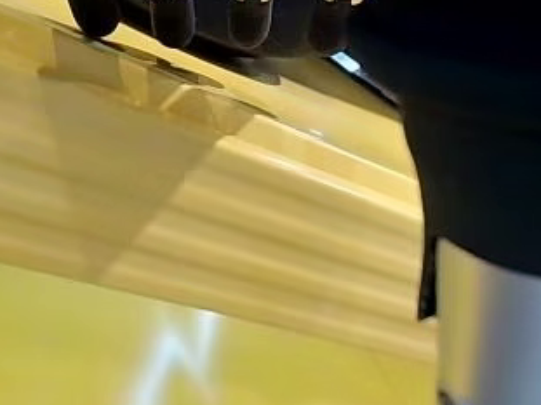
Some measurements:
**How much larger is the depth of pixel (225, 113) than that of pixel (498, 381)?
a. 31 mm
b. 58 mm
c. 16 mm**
b. 58 mm

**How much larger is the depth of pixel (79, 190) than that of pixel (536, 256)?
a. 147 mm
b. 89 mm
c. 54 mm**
c. 54 mm

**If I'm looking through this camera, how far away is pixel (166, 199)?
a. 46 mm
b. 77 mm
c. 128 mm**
c. 128 mm

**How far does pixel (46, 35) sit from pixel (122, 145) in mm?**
29 mm

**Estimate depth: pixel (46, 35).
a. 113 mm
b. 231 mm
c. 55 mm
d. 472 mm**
a. 113 mm

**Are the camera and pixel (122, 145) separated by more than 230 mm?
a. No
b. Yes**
a. No

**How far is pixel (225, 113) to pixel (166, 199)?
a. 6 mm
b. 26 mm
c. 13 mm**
b. 26 mm

